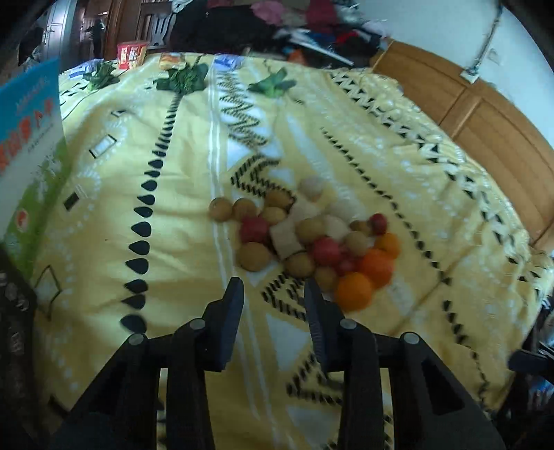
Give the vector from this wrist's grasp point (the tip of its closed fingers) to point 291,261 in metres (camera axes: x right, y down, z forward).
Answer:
(0.013, -0.008, 0.053)

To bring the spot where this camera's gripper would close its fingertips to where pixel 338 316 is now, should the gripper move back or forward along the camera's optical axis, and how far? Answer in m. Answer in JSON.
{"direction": "back", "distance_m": 0.047}

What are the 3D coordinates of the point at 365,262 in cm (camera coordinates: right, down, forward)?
(8.5, 3.1, 18.9)

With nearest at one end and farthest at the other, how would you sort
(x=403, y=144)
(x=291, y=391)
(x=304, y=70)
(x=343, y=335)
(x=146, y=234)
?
(x=343, y=335)
(x=291, y=391)
(x=146, y=234)
(x=403, y=144)
(x=304, y=70)

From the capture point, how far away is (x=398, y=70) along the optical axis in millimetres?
809

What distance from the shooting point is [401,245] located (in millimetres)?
239

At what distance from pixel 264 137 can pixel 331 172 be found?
0.401 feet

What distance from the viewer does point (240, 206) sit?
199 mm

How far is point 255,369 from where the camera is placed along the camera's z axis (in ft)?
0.387

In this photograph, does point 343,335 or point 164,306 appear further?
point 164,306

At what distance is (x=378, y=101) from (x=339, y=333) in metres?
0.865

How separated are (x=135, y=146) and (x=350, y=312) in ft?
0.968

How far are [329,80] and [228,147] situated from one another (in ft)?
2.699

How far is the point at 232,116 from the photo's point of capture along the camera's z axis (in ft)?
1.136

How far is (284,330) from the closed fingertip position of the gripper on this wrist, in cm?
4.0

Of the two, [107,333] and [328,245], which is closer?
[107,333]

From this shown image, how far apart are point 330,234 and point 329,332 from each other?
0.422ft

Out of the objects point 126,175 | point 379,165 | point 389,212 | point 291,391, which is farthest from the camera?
point 379,165

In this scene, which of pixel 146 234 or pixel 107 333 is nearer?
pixel 107 333

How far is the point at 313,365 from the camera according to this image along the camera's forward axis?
0.132 m

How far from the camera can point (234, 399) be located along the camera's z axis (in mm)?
101

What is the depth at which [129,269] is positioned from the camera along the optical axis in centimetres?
12.8

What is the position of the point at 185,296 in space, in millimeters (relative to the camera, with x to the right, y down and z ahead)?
(-63, 46, 133)

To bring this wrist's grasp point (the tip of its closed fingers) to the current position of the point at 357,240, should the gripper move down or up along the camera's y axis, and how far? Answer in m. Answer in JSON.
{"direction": "up", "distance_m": 0.025}

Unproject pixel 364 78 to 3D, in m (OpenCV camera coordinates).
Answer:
(0.399, -0.686, 0.719)

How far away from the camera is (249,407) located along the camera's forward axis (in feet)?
0.329

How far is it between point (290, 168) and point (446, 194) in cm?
37.8
